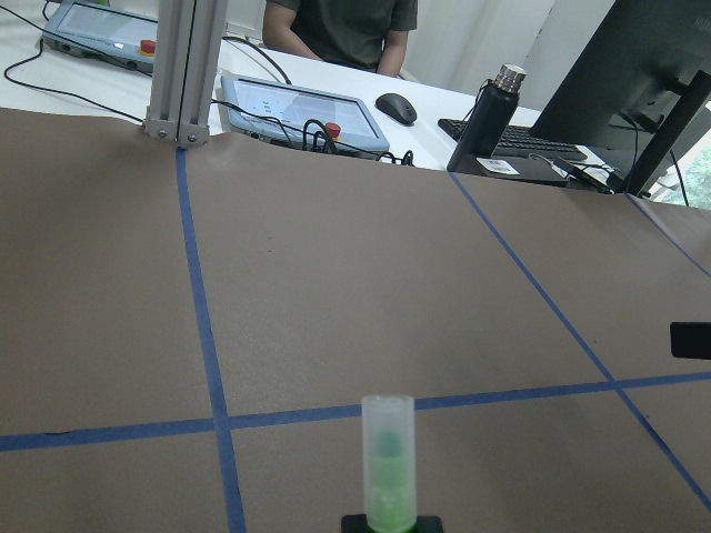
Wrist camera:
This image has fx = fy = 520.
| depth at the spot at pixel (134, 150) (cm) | 56.0 |
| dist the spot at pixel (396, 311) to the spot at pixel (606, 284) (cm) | 34.4 |
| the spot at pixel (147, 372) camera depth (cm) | 36.0 |
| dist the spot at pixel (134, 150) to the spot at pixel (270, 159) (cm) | 15.7 |
